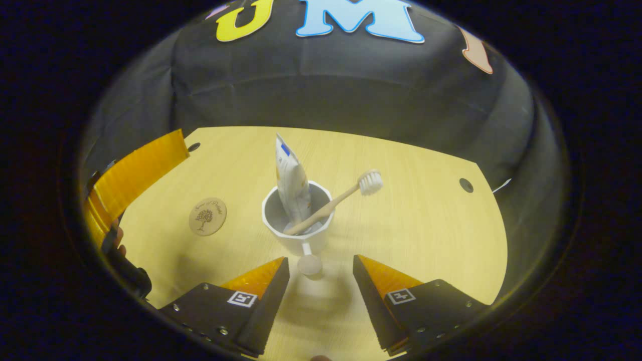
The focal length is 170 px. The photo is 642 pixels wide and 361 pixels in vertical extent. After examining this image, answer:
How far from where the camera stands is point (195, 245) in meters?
0.207

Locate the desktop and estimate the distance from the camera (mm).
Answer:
(402, 221), 256 mm

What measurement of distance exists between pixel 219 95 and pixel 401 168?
728mm

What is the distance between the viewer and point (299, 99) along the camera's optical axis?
43.2cm

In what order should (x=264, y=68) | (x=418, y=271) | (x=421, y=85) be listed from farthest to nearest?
(x=264, y=68), (x=421, y=85), (x=418, y=271)

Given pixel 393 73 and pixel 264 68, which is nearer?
pixel 393 73

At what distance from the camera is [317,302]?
0.168 meters

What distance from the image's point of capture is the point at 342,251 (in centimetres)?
22.4

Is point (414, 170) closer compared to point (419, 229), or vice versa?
point (419, 229)

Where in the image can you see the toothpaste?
[292,180]

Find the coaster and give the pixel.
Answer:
(208, 215)

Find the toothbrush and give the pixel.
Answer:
(336, 200)

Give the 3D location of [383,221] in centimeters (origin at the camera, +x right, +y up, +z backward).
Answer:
(10.7, -7.2, -25.8)

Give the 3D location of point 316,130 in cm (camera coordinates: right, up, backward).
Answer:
(-1.7, 18.8, -46.5)

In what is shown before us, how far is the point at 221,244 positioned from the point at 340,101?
49.1 centimetres

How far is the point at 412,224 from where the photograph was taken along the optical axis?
25.0 cm

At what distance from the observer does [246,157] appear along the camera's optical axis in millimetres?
370

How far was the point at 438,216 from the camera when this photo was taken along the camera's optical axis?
0.256 metres

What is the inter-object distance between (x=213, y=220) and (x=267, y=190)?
0.126 metres

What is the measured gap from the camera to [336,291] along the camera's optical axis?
180 mm

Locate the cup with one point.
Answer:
(300, 245)

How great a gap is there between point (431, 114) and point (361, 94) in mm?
219
